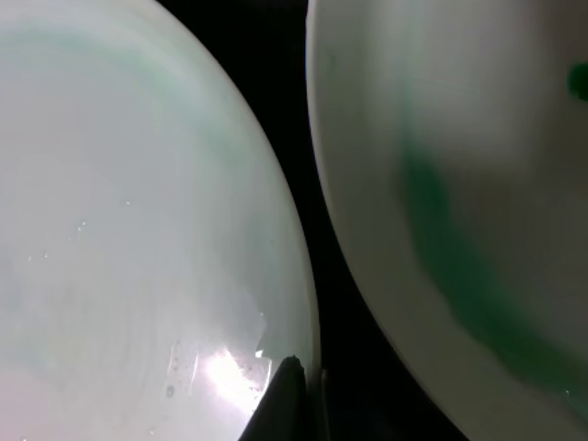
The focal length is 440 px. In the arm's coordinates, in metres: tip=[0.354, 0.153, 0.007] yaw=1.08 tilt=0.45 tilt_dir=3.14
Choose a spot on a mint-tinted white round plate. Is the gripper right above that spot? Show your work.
Mint-tinted white round plate: pixel (92, 241)
Going straight down, the gripper lands at: (311, 377)
Error right in the picture ≈ -0.061 m
Error up in the picture ≈ 0.032 m
Picture right, in the arm's axes = (cos(yaw), sin(yaw)) = (cos(1.08), sin(1.08)) = (0.471, 0.882)
Picture up, in the arm's axes = (-sin(yaw), cos(yaw)) = (-0.882, 0.471)
Move = error right × picture right + error up × picture up = -0.061 × (0.471, 0.882) + 0.032 × (-0.882, 0.471) = (-0.057, -0.039) m
Goal = tip + move = (0.354, 0.153) + (-0.057, -0.039) = (0.297, 0.114) m
Distance to move = √((-0.057)² + (-0.039)²) = 0.069 m
Lined up (within 0.02 m)? 0.069 ≥ 0.02, so no
